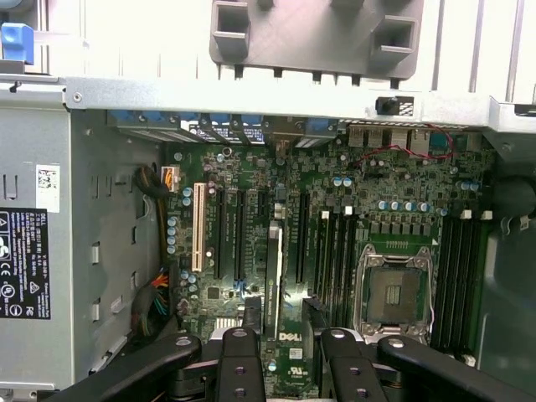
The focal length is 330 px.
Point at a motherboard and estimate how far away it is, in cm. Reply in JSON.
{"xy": [333, 222], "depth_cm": 32.2}
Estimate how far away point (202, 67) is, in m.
0.332
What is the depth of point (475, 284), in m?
0.328
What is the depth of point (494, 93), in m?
0.333
